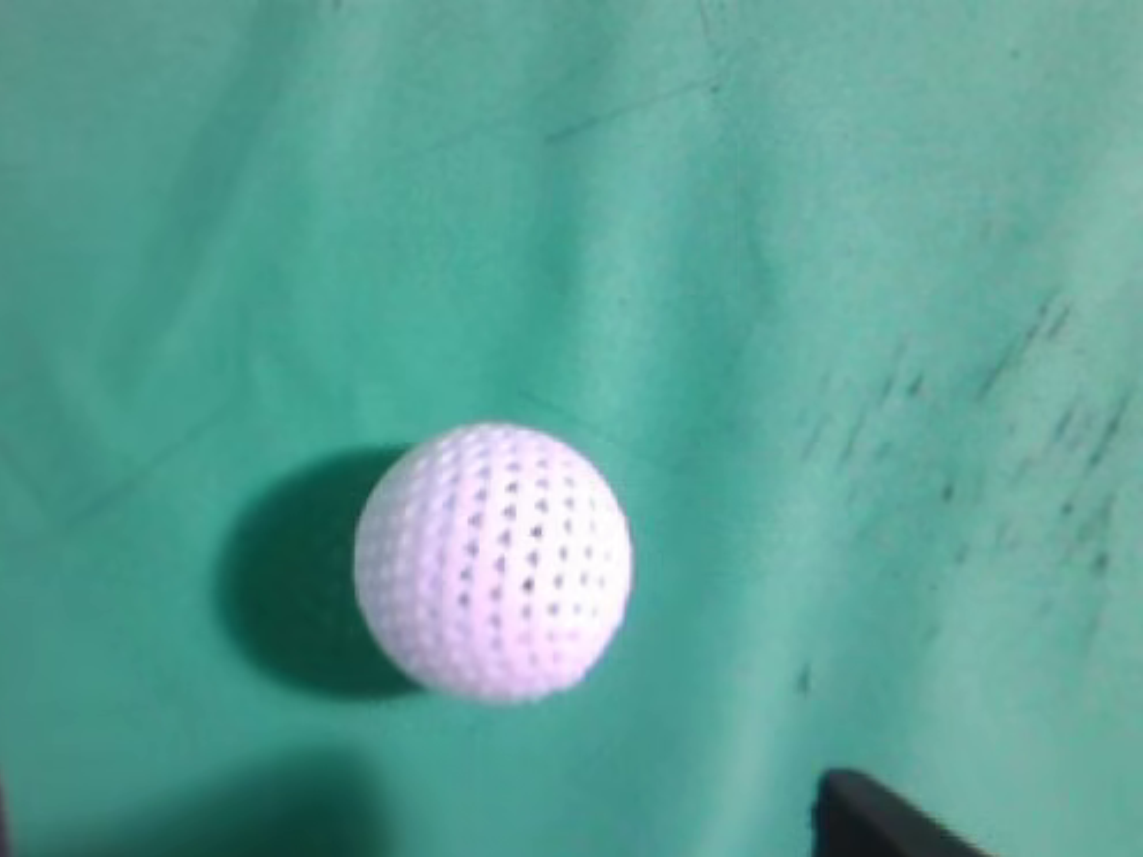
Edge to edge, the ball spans 3.8 cm.
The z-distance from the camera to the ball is 14.5 cm.
